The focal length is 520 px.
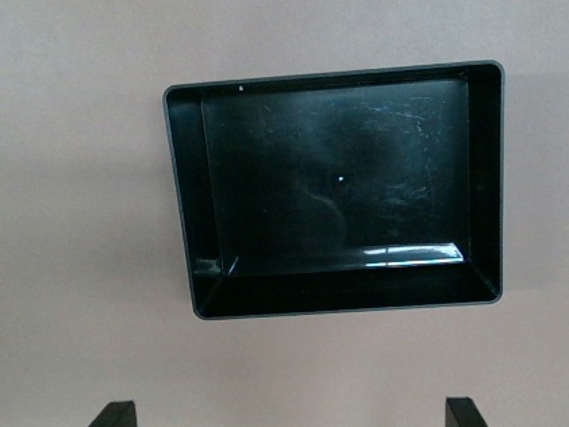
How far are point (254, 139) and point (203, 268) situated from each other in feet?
0.513

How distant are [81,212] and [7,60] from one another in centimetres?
19.0

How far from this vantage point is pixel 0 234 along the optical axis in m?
0.669

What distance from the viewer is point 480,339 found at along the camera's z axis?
63.2cm

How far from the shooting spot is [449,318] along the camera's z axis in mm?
631

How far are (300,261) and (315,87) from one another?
20.7 cm

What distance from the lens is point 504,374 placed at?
63.9 centimetres

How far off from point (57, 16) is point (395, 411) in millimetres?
622

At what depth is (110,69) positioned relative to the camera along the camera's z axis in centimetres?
60.6

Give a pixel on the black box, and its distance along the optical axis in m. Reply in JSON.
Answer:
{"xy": [485, 188], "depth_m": 0.541}

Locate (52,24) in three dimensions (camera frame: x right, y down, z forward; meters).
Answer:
(-0.257, -0.210, 0.601)

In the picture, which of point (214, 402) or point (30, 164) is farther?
point (214, 402)

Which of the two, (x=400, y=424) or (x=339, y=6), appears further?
(x=400, y=424)

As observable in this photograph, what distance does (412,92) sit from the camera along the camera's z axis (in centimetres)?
57.2

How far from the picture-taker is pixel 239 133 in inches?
23.84

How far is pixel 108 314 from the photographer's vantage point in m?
0.680

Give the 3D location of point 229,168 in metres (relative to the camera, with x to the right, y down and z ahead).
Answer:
(-0.063, -0.053, 0.617)

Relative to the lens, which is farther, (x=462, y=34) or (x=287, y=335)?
(x=287, y=335)
